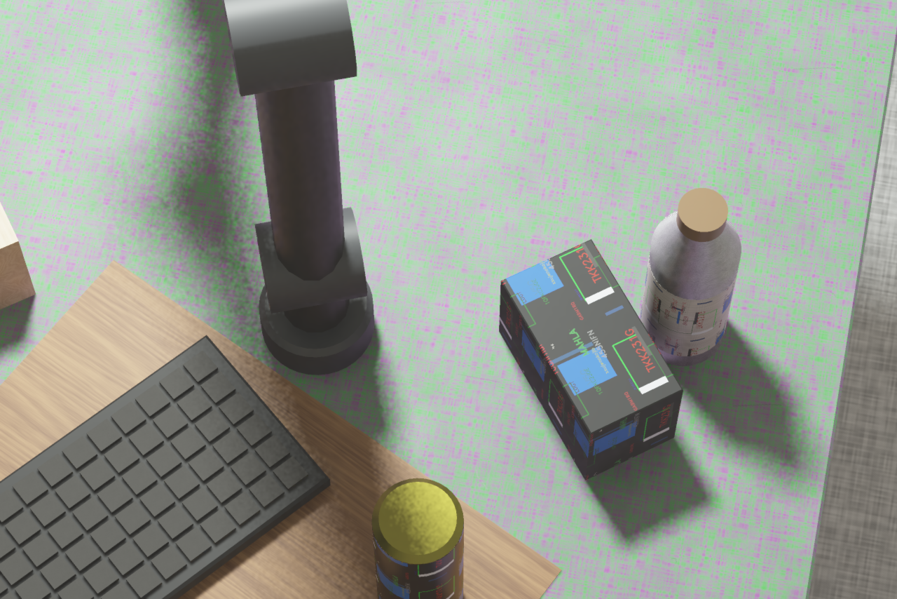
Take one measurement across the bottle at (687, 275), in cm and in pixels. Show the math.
Physical size ≈ 5.4 cm
Opposite edges: (647, 269), (734, 284)
Size in the image = sqrt((734 - 647)^2 + (284 - 269)^2) = 88 px
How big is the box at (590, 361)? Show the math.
Physical size ≈ 13.8 cm
Opposite edges: (535, 265), (643, 452)
Size in the image = sqrt((643 - 535)^2 + (452 - 265)^2) = 216 px
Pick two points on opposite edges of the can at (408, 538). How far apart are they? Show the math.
Physical size ≈ 5.2 cm
Opposite edges: (373, 538), (463, 538)
Size in the image = 463 - 373 = 90 px
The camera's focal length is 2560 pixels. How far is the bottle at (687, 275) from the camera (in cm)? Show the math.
Depth = focal length * physical size / size in the image = 2560 * 5.4 / 88 = 157.1 cm
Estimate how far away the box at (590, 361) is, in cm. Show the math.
Depth = focal length * physical size / size in the image = 2560 * 13.8 / 216 = 163.6 cm
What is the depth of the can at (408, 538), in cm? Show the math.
Depth = focal length * physical size / size in the image = 2560 * 5.2 / 90 = 147.9 cm
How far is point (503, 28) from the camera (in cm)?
177.8
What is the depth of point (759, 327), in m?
1.675
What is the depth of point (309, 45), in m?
1.294
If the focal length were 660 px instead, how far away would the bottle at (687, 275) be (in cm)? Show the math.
Depth = focal length * physical size / size in the image = 660 * 5.4 / 88 = 40.5 cm
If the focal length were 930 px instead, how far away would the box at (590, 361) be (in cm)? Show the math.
Depth = focal length * physical size / size in the image = 930 * 13.8 / 216 = 59.4 cm
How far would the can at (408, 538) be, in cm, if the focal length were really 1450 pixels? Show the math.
Depth = focal length * physical size / size in the image = 1450 * 5.2 / 90 = 83.8 cm
